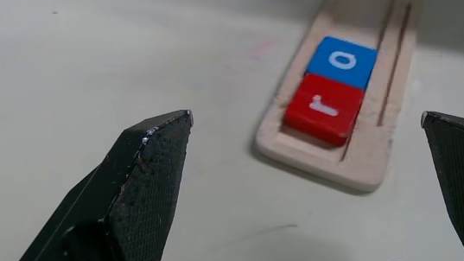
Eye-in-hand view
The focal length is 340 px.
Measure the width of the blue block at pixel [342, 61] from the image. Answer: 3.2 centimetres.
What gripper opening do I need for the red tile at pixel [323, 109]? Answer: 3.2 centimetres.
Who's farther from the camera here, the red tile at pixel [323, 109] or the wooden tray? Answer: The wooden tray.
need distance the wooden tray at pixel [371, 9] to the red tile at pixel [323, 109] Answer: 9.8 centimetres.
